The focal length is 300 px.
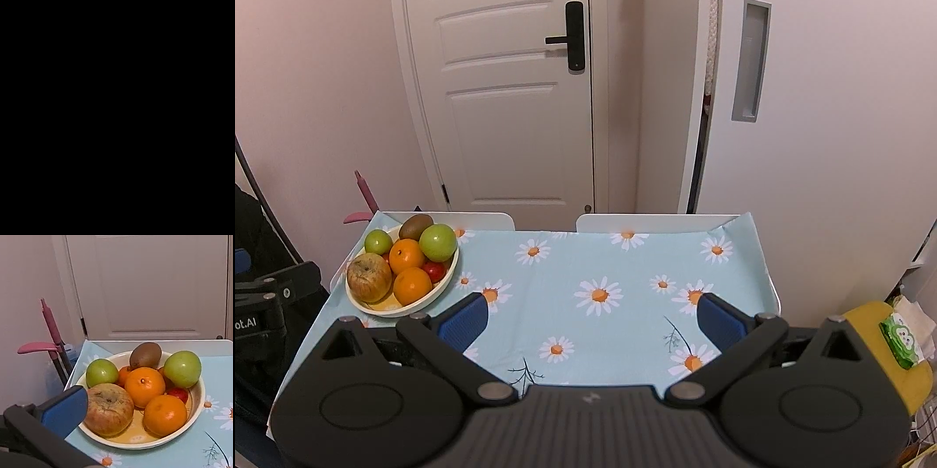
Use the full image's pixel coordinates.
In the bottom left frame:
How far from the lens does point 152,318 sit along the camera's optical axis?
1.512 meters

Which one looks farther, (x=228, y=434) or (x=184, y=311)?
(x=184, y=311)

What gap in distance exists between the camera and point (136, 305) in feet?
4.886

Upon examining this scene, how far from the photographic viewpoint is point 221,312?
4.615ft

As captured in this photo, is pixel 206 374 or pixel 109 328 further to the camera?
pixel 109 328

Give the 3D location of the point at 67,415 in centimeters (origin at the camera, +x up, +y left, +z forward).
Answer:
(-2.8, 2.3, 13.0)

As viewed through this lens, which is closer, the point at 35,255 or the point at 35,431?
the point at 35,431

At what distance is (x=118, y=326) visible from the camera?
1.590 meters

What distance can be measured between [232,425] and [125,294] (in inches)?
44.98

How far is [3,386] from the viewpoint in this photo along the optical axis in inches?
40.41

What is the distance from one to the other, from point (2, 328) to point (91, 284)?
583mm

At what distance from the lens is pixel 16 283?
1.096m

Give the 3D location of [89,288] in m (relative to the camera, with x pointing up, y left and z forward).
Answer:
(0.312, 0.144, 1.482)

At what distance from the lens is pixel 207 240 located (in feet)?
3.942

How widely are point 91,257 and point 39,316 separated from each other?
1.232 ft

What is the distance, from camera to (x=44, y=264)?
1.296 m

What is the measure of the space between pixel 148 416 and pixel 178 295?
1105 millimetres
